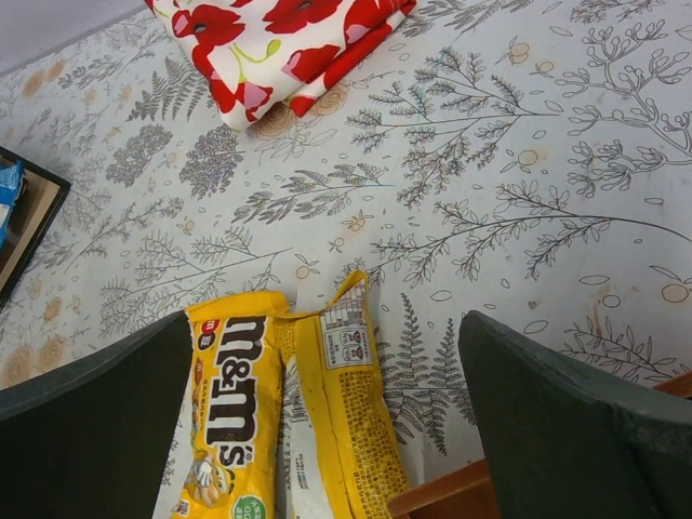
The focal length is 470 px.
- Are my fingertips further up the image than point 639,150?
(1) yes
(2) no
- (2) no
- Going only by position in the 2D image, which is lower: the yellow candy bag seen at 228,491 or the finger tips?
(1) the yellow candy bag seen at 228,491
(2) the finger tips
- (1) the yellow candy bag seen at 228,491
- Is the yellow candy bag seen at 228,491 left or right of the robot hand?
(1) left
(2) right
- (1) left
